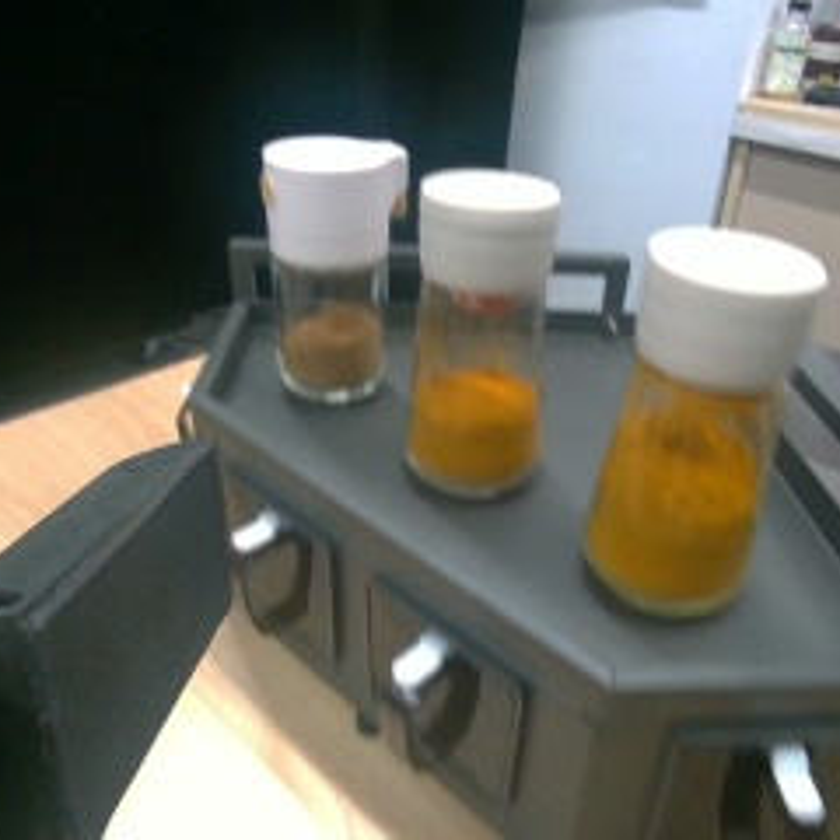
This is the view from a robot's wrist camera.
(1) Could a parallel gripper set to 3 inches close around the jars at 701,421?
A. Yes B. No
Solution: A
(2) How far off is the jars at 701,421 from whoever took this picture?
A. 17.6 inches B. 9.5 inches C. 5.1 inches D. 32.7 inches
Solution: B
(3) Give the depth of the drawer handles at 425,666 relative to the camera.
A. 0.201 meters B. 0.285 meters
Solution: B
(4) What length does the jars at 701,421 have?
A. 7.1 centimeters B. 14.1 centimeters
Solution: B
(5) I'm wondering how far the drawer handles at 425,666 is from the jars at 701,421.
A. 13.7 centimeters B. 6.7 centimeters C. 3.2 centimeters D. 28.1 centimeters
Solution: A
